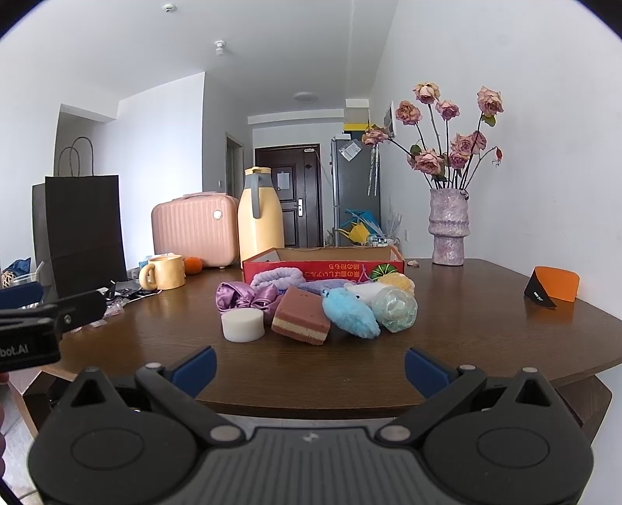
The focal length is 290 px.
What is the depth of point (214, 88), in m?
2.93
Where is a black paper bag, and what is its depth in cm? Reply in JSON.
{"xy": [76, 216], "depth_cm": 52.9}
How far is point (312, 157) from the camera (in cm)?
486.1
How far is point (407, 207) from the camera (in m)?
2.13
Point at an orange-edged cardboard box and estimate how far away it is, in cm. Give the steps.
Pixel: (353, 263)
Opposite edges: (242, 266), (404, 263)
Apparent size = sqrt((404 - 242)**2 + (266 - 263)**2) = 162 px
Actual size ~ 33.0 cm
Depth = focal length * actual size / apparent size = 290 * 33.0 / 162 = 59.1 cm
